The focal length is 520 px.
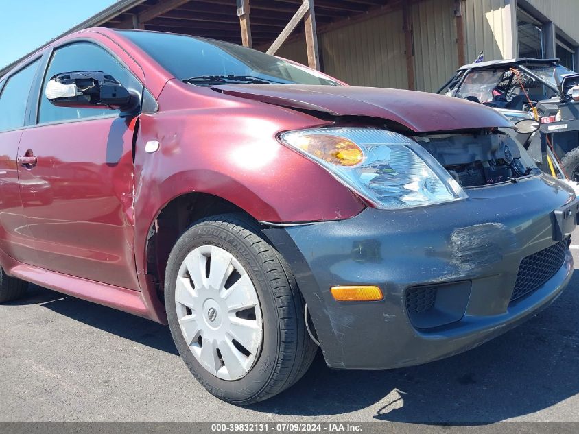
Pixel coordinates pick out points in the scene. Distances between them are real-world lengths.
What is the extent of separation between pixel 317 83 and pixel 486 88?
4716 millimetres

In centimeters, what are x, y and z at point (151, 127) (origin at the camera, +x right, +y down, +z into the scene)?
(-59, -38, 225)

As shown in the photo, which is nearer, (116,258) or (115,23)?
(116,258)

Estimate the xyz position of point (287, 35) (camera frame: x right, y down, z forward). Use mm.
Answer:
(-38, -2863, 8242)

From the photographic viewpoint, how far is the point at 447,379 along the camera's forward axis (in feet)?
7.18

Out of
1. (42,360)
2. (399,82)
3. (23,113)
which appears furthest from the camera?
(399,82)

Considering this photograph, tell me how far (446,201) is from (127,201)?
137 cm

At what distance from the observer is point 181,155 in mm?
2084

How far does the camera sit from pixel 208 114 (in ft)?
6.81

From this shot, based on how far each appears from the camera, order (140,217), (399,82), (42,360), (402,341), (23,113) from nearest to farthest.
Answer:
(402,341) < (140,217) < (42,360) < (23,113) < (399,82)

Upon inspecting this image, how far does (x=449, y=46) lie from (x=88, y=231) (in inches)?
431

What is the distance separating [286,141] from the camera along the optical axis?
72.4 inches

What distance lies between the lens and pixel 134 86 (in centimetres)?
242

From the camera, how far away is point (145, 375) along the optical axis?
2.46m

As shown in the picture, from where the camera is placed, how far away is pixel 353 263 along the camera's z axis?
1.69 m

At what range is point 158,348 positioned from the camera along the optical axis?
2776mm

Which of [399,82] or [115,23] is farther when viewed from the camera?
[399,82]

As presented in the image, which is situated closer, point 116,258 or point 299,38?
point 116,258

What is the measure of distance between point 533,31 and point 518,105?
10579mm

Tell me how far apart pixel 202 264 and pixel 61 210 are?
3.66ft

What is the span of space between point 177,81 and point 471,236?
1404 millimetres

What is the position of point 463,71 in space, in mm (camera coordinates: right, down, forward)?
(2372, -1984, 7139)

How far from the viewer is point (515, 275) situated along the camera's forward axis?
6.06 feet
